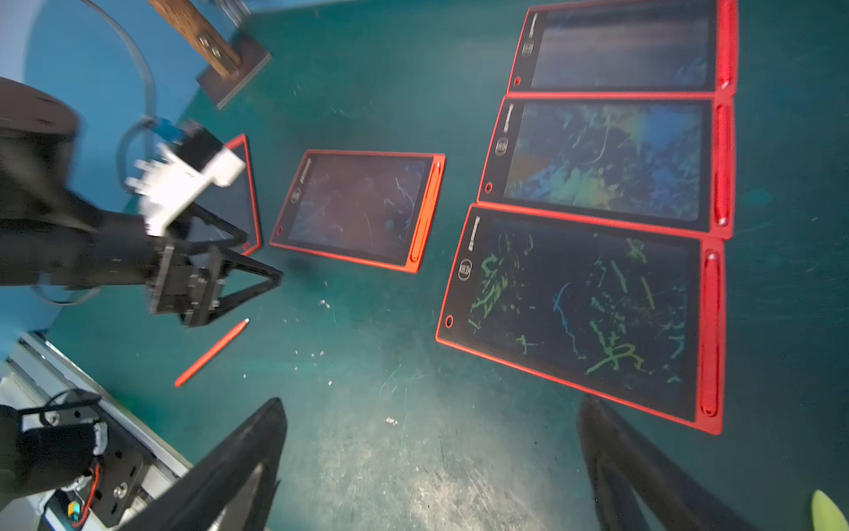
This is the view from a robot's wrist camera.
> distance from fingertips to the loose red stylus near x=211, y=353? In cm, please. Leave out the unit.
40.4
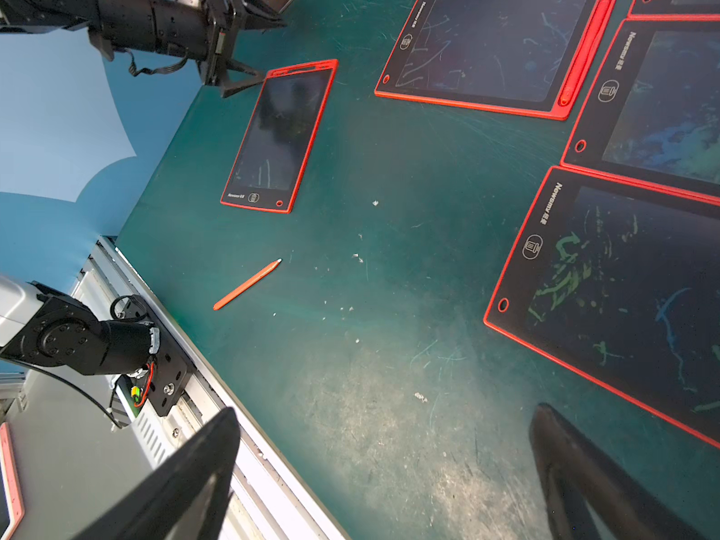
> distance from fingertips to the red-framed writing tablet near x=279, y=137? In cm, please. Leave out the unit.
44.6
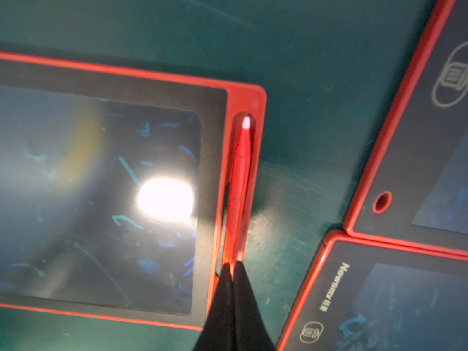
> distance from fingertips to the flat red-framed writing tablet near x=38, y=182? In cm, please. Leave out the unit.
10.8
